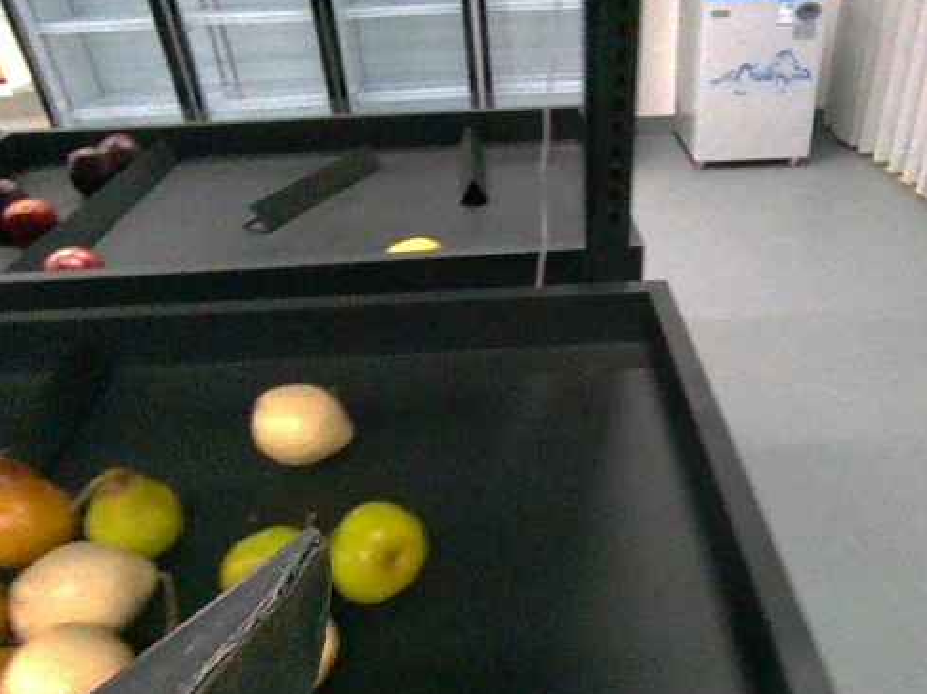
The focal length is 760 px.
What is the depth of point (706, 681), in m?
0.545
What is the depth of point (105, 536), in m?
0.615
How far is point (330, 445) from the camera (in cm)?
74.9
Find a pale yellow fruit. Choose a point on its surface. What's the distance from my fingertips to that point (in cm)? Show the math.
Where the fingertips would meet: pixel (637, 563), depth ~ 10.0 cm
Pale yellow fruit: pixel (300, 422), depth ~ 73.3 cm
Ahead = object depth - fingertip depth = 73.3 - 10.0 = 63.3 cm
Right of the fingertips ~ -27.6 cm
Down from the fingertips ~ 0.6 cm
Total distance = sqrt(ahead**2 + right**2 + down**2) = sqrt(63.3**2 + (-27.6)**2 + 0.6**2) = 69.1 cm
